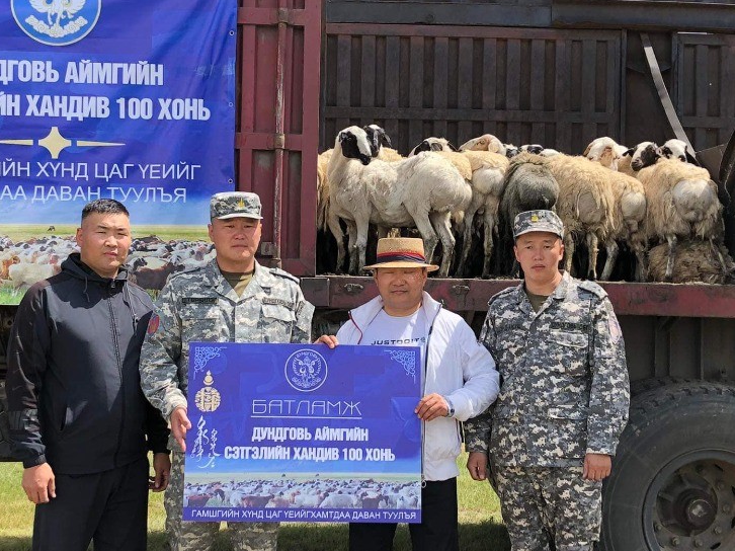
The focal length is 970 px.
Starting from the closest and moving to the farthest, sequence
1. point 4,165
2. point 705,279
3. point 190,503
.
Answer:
point 190,503 → point 4,165 → point 705,279

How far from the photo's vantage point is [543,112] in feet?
26.6

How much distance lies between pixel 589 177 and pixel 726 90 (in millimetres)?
2978

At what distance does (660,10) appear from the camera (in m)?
8.28

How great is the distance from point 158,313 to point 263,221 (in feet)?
3.56

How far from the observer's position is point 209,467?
3852 millimetres

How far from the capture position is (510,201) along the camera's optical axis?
603 cm

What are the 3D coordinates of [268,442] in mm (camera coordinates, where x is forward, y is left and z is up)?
(3914, 400, -674)

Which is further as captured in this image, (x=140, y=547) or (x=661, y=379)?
(x=661, y=379)

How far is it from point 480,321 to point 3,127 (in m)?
2.62

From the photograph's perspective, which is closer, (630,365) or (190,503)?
(190,503)

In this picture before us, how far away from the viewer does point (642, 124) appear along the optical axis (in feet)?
26.3

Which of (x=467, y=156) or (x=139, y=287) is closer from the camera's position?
(x=139, y=287)

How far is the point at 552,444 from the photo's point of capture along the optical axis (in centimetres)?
408

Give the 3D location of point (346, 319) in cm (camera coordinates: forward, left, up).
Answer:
(495, 11, -22)

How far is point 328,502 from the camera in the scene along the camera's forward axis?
3.94 meters

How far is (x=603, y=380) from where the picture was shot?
159 inches

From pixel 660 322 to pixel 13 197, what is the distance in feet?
11.2

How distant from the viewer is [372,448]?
3.96 m

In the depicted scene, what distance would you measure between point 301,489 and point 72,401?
991 millimetres

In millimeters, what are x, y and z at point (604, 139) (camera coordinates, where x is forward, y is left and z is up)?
(6959, -1688, 971)

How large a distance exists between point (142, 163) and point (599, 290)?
2.27 metres

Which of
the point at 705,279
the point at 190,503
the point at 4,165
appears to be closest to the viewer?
the point at 190,503
